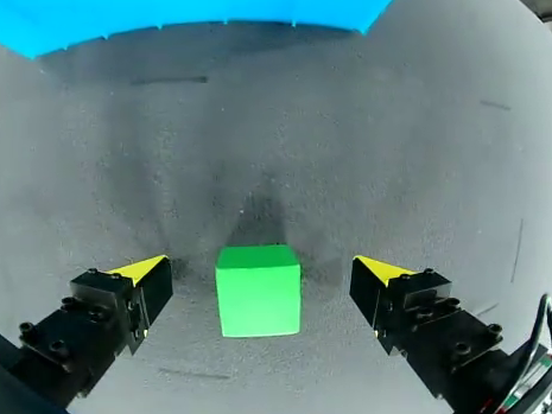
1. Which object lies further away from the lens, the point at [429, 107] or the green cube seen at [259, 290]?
the point at [429, 107]
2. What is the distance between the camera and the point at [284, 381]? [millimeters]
117 millimeters
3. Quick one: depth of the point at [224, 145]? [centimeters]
10.0 centimeters
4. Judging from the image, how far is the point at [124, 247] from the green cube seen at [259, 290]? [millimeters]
69 millimeters
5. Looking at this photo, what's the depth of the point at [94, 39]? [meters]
0.086 meters
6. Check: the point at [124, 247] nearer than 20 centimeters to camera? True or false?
true
